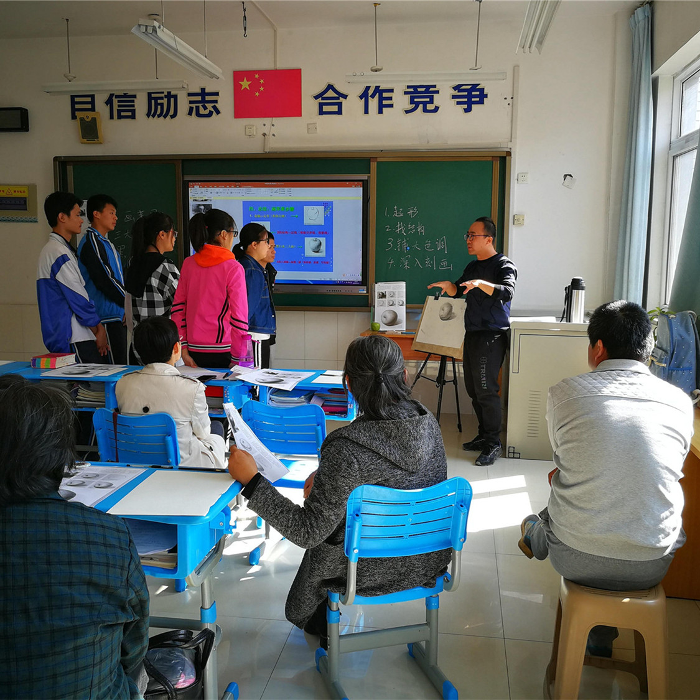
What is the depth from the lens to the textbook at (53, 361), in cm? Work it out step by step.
Opposite edges: (31, 361), (76, 361)
True span across the view ≈ 26.4 cm
Apparent span = 76 − 31 = 45 px
Focal length ≈ 730 px
Distance = focal length × true span ÷ apparent span = 730 × 26.4 ÷ 45 = 428.3 cm
